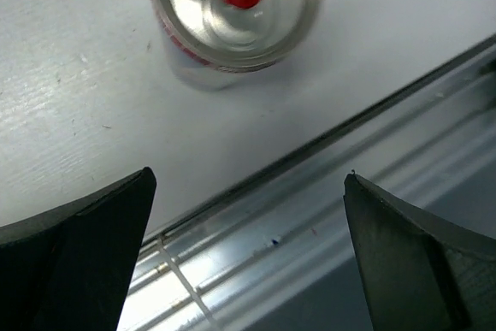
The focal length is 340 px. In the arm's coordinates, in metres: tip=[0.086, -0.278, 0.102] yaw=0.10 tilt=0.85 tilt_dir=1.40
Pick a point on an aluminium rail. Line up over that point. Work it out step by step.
Aluminium rail: at (331, 215)
Where the gripper would land: (215, 155)
Offset right in the image ~ 0.090 m
Offset up in the image ~ -0.050 m
Image right, in the arm's axes = (cos(yaw), sin(yaw)) = (cos(0.10), sin(0.10)) = (0.995, 0.100)
Image up, in the arm's axes = (-sin(yaw), cos(yaw)) = (-0.100, 0.995)
Move = offset right * image right + offset up * image up = 0.090 * (0.995, 0.100) + (-0.050) * (-0.100, 0.995) = (0.095, -0.041) m
Target = tip + move = (0.086, -0.278) + (0.095, -0.041) = (0.181, -0.319) m
Length of the move = sqrt(0.095**2 + (-0.041)**2) = 0.103 m
Lined up before moving (within 0.02 m)? 0.103 >= 0.02, so no
